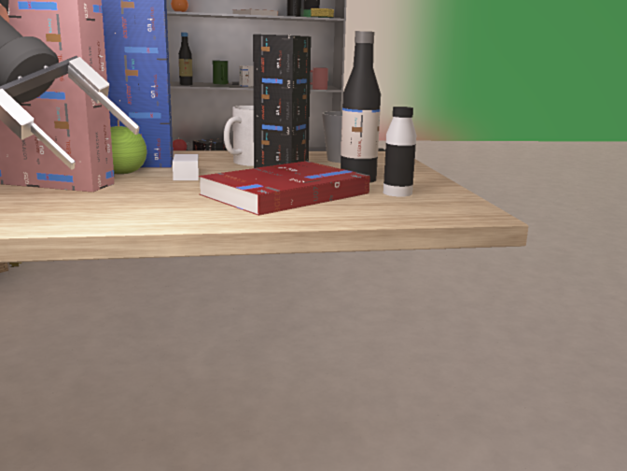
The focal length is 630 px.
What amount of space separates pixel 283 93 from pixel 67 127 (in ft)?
1.06

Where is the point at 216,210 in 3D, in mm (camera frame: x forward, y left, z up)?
(818, 125, 32)

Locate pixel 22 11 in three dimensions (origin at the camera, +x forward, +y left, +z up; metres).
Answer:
(0.844, 0.384, 0.296)

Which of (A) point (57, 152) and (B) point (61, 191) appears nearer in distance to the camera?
(A) point (57, 152)

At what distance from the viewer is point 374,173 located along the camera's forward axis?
1007 mm

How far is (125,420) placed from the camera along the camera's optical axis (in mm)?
1464

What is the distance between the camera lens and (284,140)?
3.351 ft

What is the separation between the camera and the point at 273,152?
1.03 meters

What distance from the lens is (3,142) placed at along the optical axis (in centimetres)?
90.8

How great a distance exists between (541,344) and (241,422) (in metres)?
0.95

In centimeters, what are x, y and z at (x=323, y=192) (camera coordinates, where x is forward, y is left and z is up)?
(86.7, -1.4, 6.0)

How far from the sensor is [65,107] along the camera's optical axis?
0.87 m

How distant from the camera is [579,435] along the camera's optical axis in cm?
142.4

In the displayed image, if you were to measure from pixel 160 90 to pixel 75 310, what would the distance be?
4.000ft

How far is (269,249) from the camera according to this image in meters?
0.74

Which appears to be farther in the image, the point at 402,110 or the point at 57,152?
the point at 402,110

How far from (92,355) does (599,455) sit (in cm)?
131.0

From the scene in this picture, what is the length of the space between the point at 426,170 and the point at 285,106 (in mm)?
286

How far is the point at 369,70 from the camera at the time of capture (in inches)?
37.88

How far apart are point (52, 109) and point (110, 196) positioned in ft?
0.47
